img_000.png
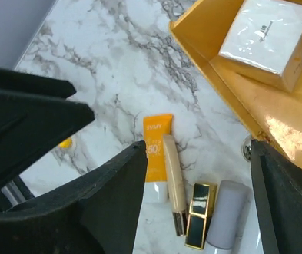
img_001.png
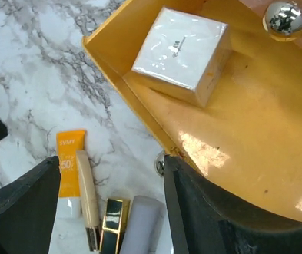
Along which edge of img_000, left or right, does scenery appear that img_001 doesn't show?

left

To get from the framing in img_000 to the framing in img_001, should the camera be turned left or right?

right

